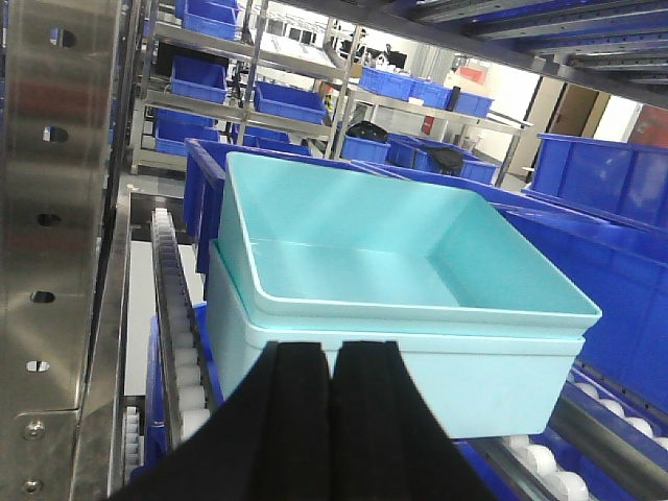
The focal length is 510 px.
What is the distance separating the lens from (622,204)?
1.184 m

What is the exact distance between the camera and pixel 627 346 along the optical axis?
0.657 meters

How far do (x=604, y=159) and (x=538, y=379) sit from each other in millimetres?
956

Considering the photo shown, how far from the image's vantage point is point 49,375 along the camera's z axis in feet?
1.036

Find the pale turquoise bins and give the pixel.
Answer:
(396, 304)

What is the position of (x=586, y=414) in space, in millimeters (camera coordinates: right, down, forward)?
(252, 179, 498)

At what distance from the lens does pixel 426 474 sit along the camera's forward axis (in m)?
0.078

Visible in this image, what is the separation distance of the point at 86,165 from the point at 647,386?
66.8 centimetres

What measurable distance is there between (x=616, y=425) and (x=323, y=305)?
1.083ft

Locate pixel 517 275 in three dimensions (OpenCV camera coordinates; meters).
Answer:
(0.203, 0.049, 0.540)

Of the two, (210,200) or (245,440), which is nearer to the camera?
(245,440)

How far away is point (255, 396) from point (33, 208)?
0.742 ft

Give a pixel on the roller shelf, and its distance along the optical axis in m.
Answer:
(172, 344), 0.534 m

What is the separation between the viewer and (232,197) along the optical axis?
44.5 cm

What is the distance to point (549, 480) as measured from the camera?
1.444ft

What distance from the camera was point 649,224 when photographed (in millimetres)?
1092

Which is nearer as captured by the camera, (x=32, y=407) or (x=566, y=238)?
(x=32, y=407)

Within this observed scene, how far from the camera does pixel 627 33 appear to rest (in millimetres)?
859

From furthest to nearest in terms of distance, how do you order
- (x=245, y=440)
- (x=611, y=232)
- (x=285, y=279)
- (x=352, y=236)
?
1. (x=611, y=232)
2. (x=352, y=236)
3. (x=285, y=279)
4. (x=245, y=440)
